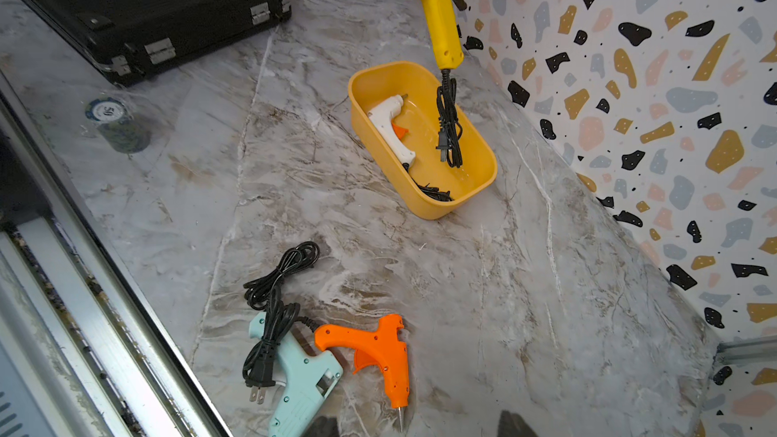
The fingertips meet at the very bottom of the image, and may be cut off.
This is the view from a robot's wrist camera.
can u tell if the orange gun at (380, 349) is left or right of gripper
Left.
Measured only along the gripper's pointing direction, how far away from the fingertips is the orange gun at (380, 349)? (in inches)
About 8.4 inches.
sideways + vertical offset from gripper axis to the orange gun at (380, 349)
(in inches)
Left 2.0 inches, down 6.3 inches.
